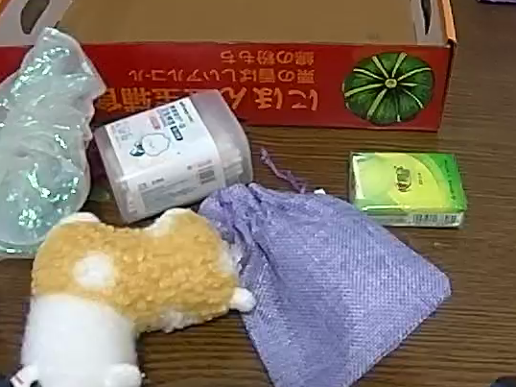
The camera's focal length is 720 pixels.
**Question:** If the image were rotated by 180 degrees, would the lilac drawstring pouch lie to the right or left of the plush alpaca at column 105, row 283?
[1] left
[2] right
**Answer:** 1

**Question:** Dragging the plush alpaca to the left in the image: toward the centre or away from the centre?
[1] toward the centre
[2] away from the centre
**Answer:** 2

**Question:** If arms enter from the left and right edges of the photo and the nearer arm always does the grasp, should the right arm take the lilac drawstring pouch?
[1] yes
[2] no
**Answer:** 1

